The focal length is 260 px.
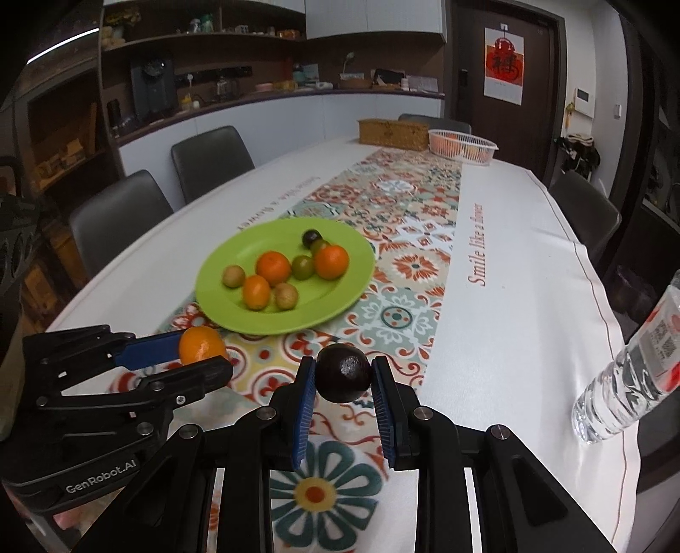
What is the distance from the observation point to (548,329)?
0.239m

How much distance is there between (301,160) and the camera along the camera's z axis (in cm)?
73.2

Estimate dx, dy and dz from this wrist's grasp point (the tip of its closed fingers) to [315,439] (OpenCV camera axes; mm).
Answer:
(-23, 75, 47)

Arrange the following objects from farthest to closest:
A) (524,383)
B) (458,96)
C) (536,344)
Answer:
1. (458,96)
2. (536,344)
3. (524,383)

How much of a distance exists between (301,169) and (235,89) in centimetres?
127.1

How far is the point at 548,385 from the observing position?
0.189m

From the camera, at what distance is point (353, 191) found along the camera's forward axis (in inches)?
20.19

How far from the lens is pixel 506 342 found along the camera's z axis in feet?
0.760

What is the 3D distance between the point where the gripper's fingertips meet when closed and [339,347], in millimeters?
15

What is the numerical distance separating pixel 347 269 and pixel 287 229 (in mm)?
132

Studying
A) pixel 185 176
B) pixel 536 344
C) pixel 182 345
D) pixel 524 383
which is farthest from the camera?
pixel 185 176

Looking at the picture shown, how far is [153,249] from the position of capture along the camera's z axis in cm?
39.9

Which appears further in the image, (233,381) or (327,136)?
(327,136)

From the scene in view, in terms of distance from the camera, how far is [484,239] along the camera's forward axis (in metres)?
0.375

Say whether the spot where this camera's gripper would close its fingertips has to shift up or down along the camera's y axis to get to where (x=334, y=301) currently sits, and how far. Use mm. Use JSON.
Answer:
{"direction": "up", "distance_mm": 28}

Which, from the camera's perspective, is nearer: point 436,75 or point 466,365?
point 466,365

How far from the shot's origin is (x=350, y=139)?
3.224 ft

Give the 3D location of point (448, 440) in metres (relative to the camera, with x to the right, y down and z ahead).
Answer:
(0.031, 0.044, 0.065)

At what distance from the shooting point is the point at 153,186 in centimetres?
69.4

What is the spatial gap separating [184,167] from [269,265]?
93.5 cm

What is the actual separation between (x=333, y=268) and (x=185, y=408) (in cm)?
20.8

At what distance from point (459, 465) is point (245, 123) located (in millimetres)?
1517

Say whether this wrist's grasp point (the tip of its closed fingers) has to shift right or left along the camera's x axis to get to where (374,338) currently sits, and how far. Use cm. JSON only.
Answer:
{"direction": "right", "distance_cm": 2.8}

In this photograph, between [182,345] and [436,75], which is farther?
[436,75]

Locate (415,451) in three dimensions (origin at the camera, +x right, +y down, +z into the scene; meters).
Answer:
(0.022, 0.049, 0.068)

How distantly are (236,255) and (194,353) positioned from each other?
0.763ft

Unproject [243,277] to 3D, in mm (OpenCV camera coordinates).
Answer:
(-119, -18, 294)
